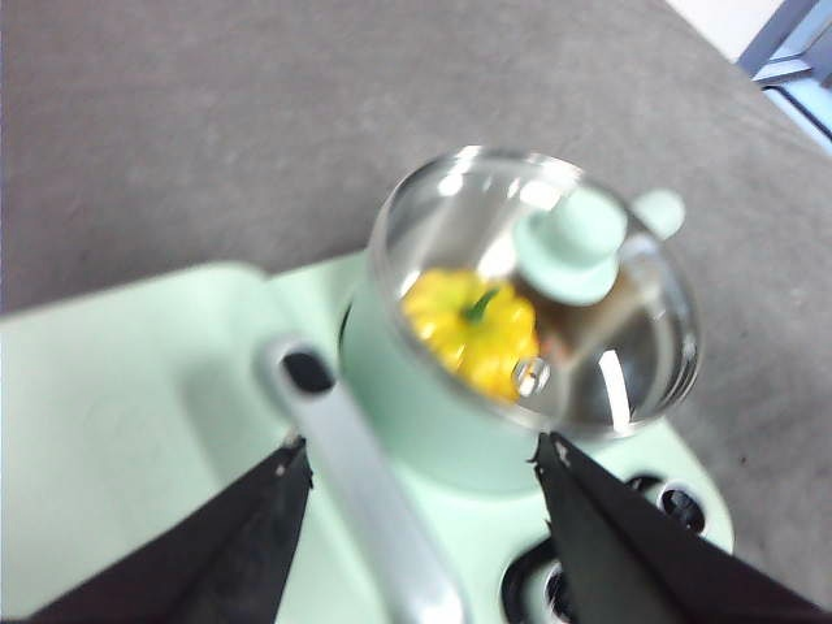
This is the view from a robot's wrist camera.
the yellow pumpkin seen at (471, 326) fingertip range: 6.7 inches
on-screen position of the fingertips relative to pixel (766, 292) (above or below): below
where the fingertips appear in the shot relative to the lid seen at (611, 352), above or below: below
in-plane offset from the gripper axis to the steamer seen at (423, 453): left by 0.1 inches, then down by 3.4 inches
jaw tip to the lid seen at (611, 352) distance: 8.6 inches
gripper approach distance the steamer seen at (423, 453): 5.1 inches
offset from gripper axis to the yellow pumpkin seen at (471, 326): right by 0.8 inches, then down by 1.5 inches
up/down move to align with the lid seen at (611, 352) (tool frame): down by 2.4 inches
